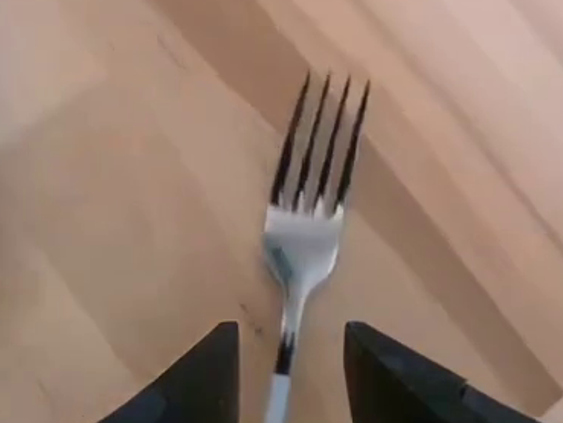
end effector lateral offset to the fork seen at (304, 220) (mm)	6 to the right
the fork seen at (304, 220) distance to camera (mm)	150
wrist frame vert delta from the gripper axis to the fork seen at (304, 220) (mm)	13 up
